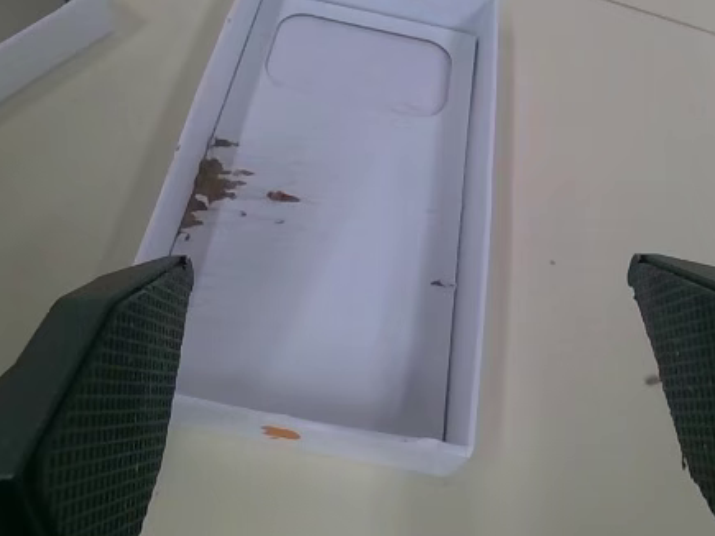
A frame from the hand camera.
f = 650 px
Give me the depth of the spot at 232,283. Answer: about 7.4 inches
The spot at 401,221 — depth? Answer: about 8.2 inches
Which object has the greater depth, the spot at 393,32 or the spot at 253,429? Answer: the spot at 393,32
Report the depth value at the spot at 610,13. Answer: about 10.8 inches
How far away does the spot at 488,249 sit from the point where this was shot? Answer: about 7.3 inches
